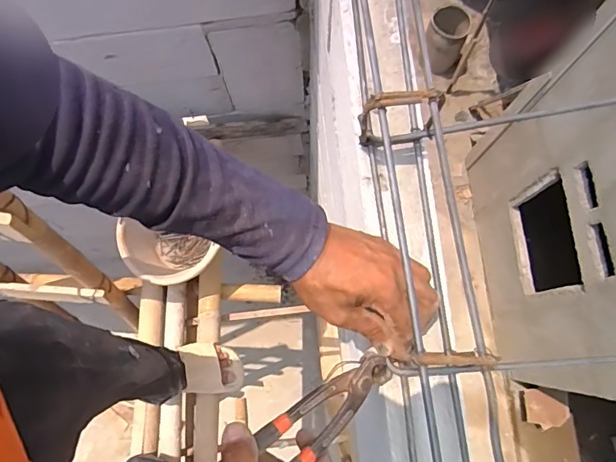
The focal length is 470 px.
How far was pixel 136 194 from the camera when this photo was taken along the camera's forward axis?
0.315m

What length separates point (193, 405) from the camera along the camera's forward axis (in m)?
1.325

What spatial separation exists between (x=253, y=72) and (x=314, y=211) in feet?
2.910

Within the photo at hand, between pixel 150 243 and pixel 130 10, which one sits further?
pixel 150 243

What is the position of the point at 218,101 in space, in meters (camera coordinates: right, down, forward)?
(-0.243, -0.351, 1.274)

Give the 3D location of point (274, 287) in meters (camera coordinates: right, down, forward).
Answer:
(-0.095, 0.164, 1.356)

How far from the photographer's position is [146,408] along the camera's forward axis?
118.7cm

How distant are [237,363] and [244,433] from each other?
94.1cm

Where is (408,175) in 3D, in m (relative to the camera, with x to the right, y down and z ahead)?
(0.104, -0.057, 0.485)

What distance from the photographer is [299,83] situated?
1.251 m

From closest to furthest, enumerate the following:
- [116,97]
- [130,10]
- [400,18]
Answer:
[116,97] < [400,18] < [130,10]

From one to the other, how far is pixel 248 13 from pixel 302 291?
76.3 cm

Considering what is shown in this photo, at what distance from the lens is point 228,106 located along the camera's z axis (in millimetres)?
1301

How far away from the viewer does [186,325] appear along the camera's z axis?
1346 millimetres

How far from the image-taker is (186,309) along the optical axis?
135.5 centimetres

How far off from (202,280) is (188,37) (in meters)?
0.643

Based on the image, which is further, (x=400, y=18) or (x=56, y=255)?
(x=56, y=255)

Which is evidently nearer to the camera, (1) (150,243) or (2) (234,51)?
(2) (234,51)

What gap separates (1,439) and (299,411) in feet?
0.704

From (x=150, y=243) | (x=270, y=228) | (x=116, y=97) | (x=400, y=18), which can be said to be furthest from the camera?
(x=150, y=243)

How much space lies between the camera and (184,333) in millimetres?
1310

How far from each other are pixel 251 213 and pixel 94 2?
2.506 ft

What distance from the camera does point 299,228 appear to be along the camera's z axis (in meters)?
0.366
